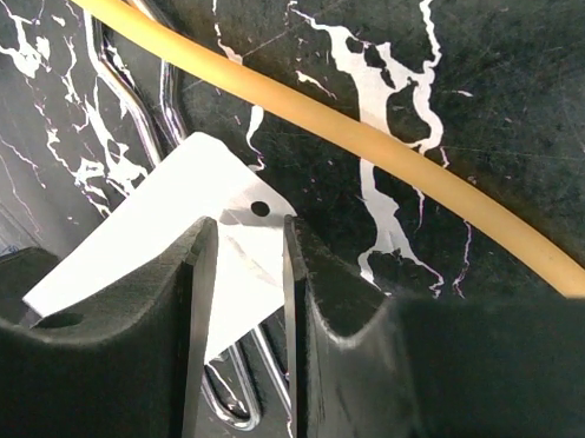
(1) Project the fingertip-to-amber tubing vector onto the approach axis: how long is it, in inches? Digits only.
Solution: 0.5
